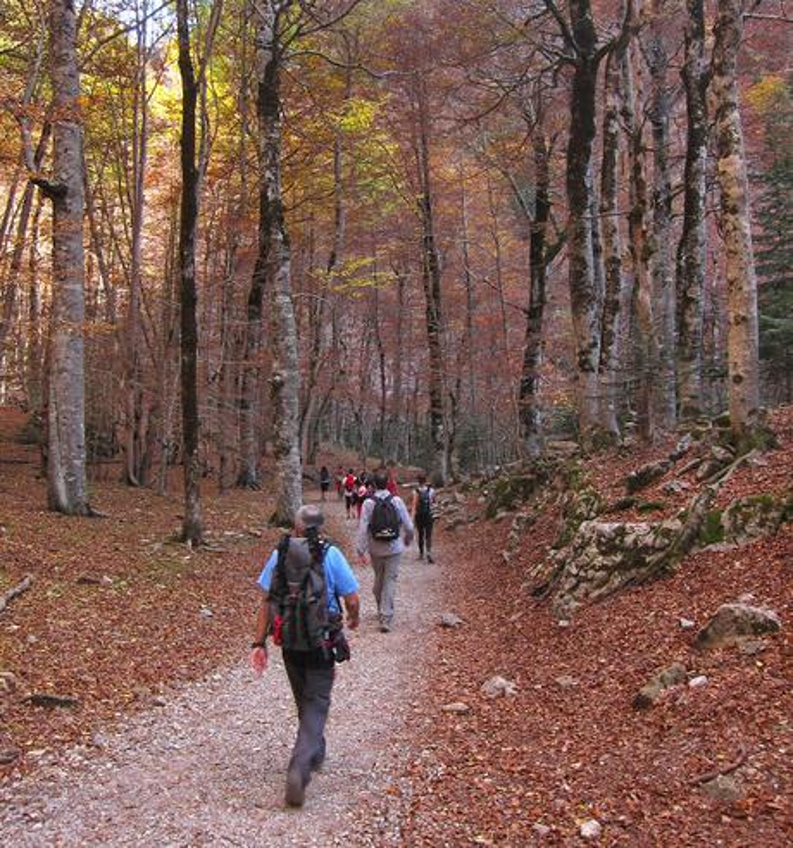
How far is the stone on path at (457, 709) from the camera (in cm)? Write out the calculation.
Opposite edges: (441, 708), (469, 708)
True size: about 24.6 cm
Size in the image = 469 - 441 = 28 px
Focal length: about 730 px
Depth = focal length * true size / size in the image = 730 * 24.6 / 28 = 641.4 cm
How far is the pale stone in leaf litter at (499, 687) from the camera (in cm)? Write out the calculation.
Opposite edges: (481, 689), (515, 684)
True size: about 32.6 cm
Size in the image = sqrt((515 - 481)^2 + (689 - 684)^2) = 34 px
Depth = focal length * true size / size in the image = 730 * 32.6 / 34 = 699.9 cm
